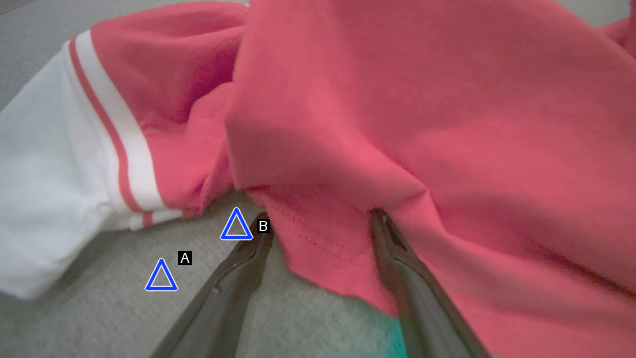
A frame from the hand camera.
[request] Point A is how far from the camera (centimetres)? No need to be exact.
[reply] 10 centimeters
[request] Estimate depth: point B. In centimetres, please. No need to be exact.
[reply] 10 centimeters
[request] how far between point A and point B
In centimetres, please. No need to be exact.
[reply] 3 centimeters
